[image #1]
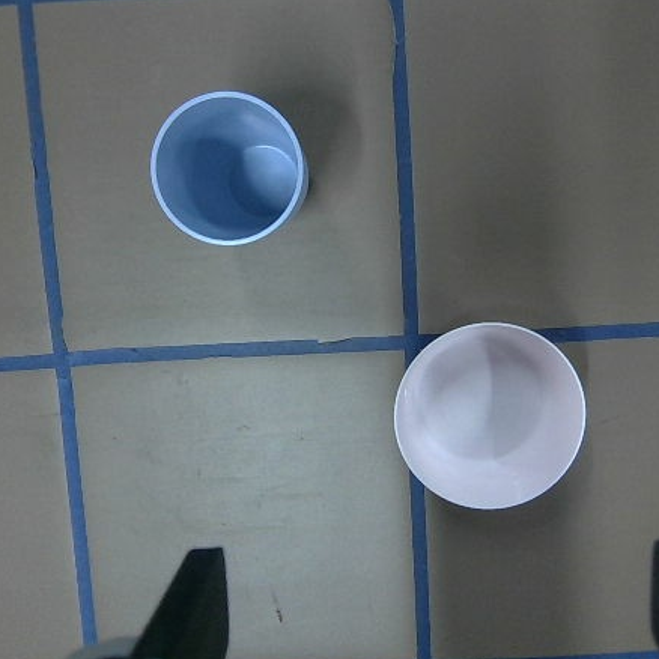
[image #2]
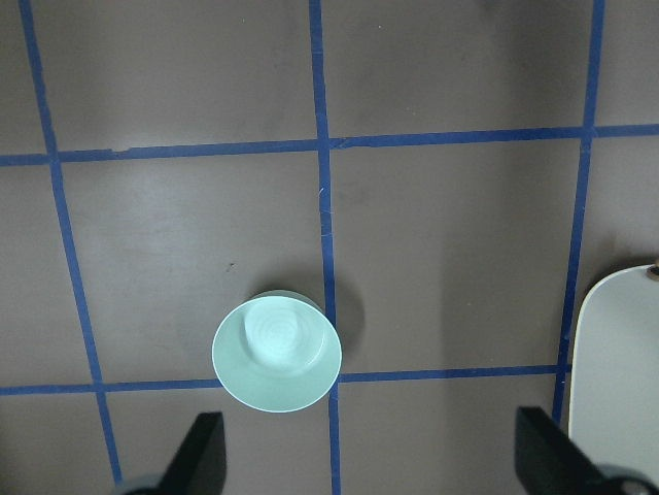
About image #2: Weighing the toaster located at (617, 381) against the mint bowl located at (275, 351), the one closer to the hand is the mint bowl.
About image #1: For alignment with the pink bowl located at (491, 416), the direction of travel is right.
